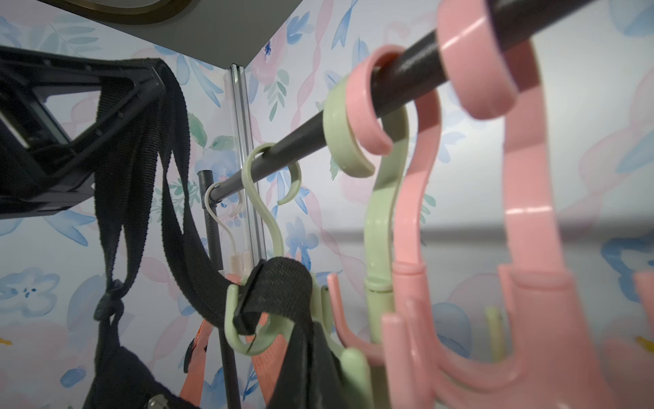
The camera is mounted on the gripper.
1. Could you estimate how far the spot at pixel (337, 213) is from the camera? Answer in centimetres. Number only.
42.9
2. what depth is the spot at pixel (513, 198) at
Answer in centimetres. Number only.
6.9
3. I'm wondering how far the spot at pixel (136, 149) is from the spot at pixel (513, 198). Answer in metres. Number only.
0.185
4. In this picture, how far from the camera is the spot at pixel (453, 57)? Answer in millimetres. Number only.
61
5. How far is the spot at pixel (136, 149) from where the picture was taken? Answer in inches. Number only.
5.5
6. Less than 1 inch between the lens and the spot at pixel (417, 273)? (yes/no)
no
